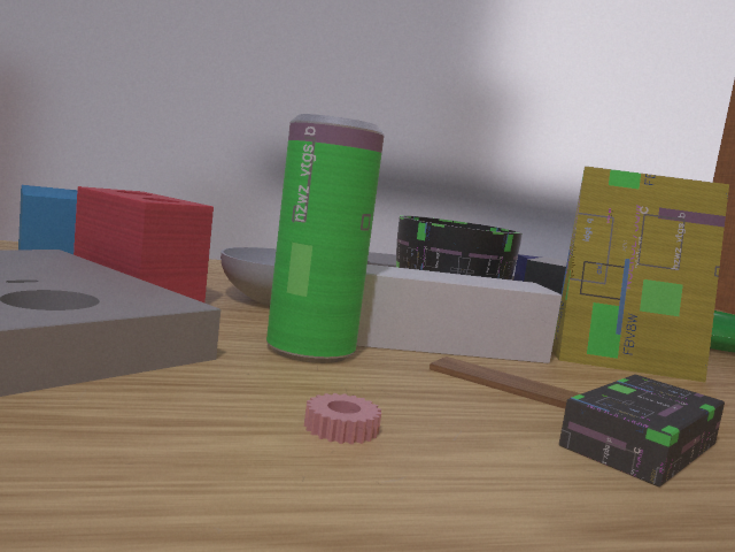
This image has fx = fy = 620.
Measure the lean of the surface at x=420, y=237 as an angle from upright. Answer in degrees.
Approximately 2°.
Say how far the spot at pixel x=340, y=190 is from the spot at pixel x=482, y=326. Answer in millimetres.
Approximately 138 mm.
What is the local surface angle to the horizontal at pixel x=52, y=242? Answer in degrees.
Approximately 90°.
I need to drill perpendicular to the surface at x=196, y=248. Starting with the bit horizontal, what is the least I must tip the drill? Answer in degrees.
Approximately 0°.
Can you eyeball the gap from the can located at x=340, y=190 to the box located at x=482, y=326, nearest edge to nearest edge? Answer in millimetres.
Approximately 4 mm.
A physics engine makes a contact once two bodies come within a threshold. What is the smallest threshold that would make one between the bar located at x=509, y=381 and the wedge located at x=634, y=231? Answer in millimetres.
Approximately 77 mm.
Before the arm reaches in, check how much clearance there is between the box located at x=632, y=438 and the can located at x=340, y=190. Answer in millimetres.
Approximately 128 mm.
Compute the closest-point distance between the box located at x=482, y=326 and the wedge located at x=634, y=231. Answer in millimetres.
Approximately 12 mm.
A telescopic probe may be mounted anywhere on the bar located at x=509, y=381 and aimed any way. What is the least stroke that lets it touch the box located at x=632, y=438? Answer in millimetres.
Approximately 7 mm.
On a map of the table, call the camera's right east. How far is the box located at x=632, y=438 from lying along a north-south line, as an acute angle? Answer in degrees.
Approximately 43°.
